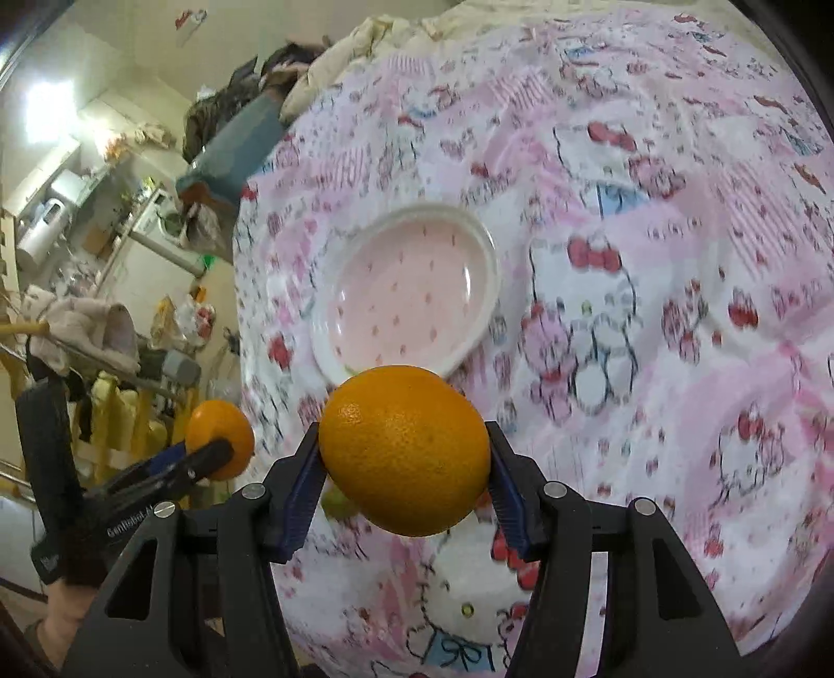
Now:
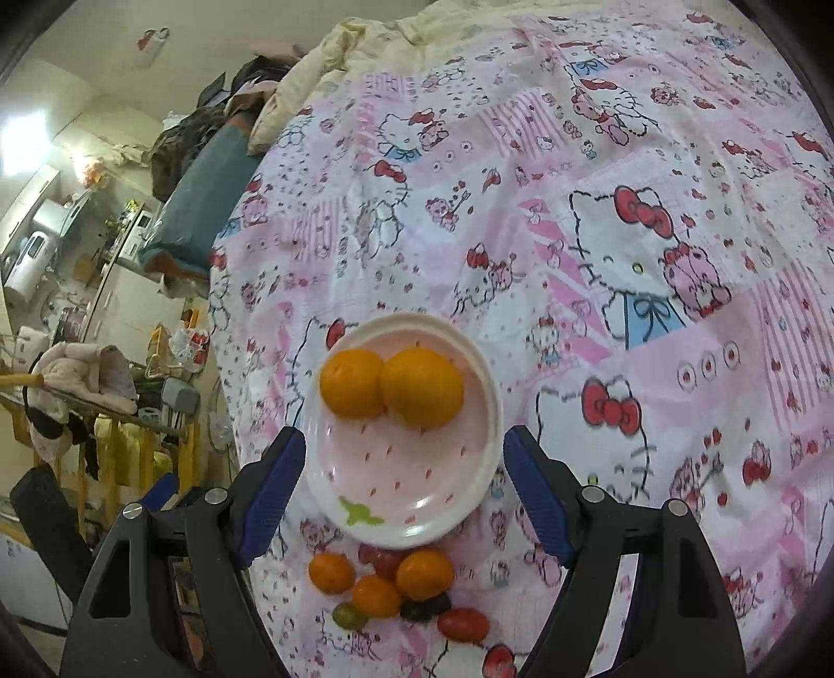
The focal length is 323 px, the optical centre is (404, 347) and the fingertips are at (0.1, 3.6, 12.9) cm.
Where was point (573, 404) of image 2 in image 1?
[560, 254]
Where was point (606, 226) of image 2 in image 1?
[581, 145]
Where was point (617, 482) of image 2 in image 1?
[609, 311]
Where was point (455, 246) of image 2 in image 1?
[462, 167]
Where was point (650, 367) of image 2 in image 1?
[624, 229]
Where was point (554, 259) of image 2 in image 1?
[540, 166]
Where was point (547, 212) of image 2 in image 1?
[535, 141]
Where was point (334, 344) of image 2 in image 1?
[351, 241]
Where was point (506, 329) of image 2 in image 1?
[503, 213]
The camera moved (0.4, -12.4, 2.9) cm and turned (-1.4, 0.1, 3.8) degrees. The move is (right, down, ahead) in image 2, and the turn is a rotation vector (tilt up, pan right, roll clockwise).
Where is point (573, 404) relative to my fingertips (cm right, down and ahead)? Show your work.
Same point in image 1: (560, 254)
Lens distortion: too large to triangulate
Estimated depth ≈ 19.1 cm
Right of the camera ≈ 11.2 cm
Down from the camera ≈ 3.8 cm
Offset = (right, down, depth) − fingertips = (11.2, 3.8, 19.1) − (0.1, 3.6, 12.9) = (11.1, 0.2, 6.2) cm
Is that point where the fingertips would close? no
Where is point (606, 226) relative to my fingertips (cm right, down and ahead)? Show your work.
Same point in image 1: (581, 145)
Lens distortion: too large to triangulate
Estimated depth ≈ 20.6 cm
Right of the camera ≈ 16.1 cm
Down from the camera ≈ -9.6 cm
Offset = (right, down, depth) − fingertips = (16.1, -9.6, 20.6) − (0.1, 3.6, 12.9) = (16.0, -13.2, 7.7) cm
Is that point where the fingertips would close? no
